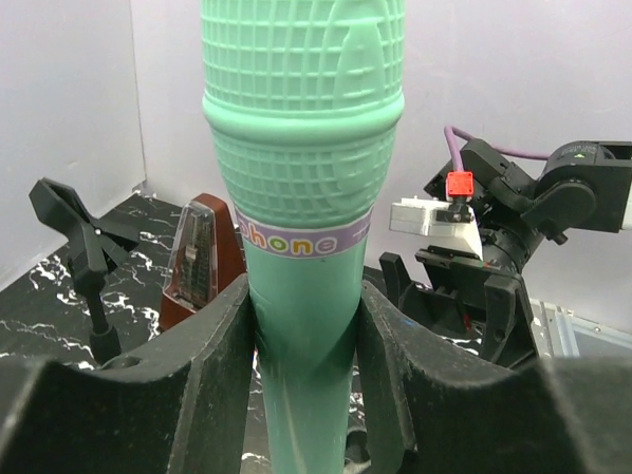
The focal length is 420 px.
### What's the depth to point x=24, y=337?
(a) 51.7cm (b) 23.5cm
(a) 51.7cm

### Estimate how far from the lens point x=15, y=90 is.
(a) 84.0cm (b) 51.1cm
(b) 51.1cm

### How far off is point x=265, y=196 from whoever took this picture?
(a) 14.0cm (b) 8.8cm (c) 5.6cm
(b) 8.8cm

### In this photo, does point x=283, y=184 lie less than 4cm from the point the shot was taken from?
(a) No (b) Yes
(a) No

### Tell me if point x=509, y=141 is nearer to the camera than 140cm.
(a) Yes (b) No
(a) Yes

